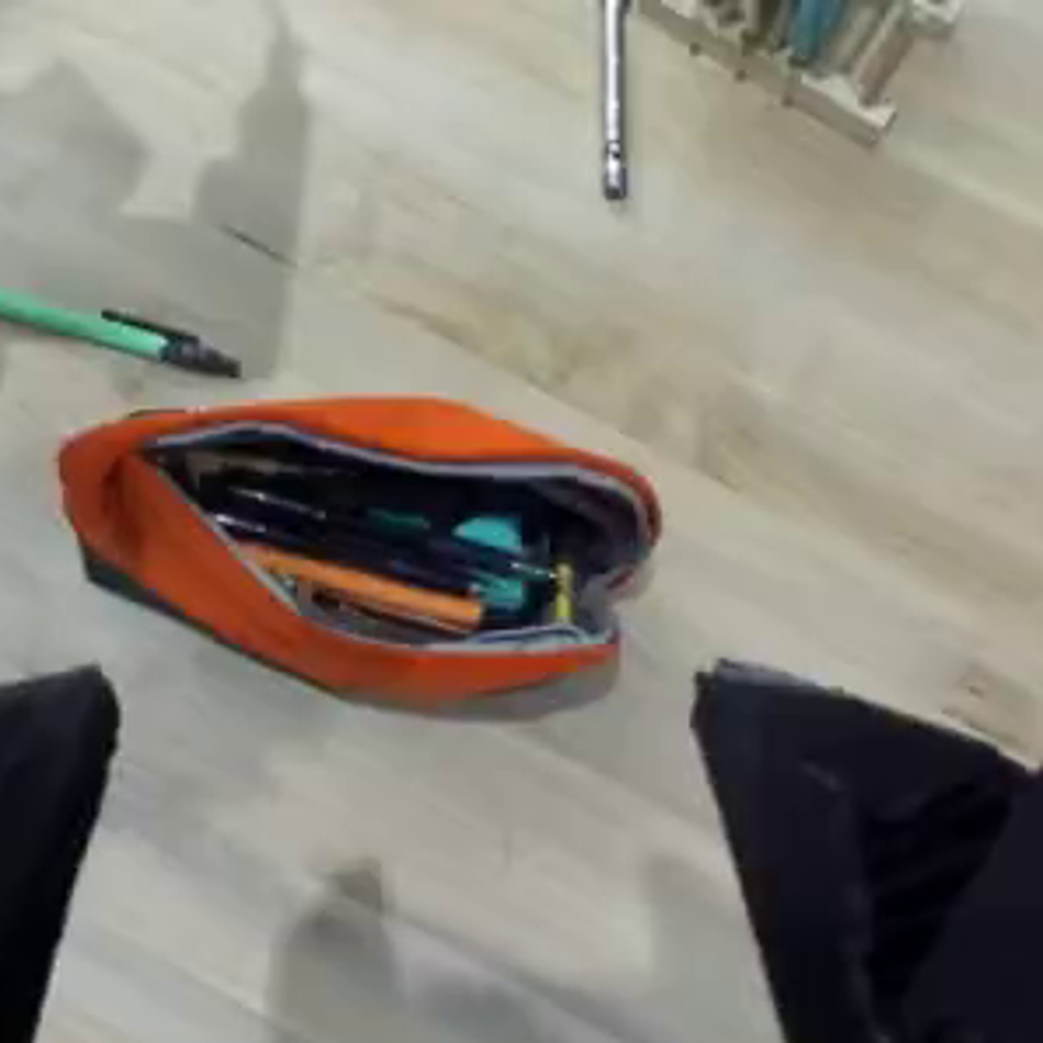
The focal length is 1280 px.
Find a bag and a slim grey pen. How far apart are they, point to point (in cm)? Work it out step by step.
Bag: pixel (393, 544), depth ≈ 50.4 cm
Slim grey pen: pixel (617, 155), depth ≈ 57.3 cm
Difference across the image ≈ 20.4 cm
Depth difference = 57.3 − 50.4 = 6.9 cm
Total distance = √(difference across the image² + depth difference²) = √(20.4² + 6.9²) = 21.5 cm
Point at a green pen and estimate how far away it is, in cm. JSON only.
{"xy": [113, 330], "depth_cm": 54.6}
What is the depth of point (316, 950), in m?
0.501
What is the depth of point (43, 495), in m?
0.538
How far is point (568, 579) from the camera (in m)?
0.519
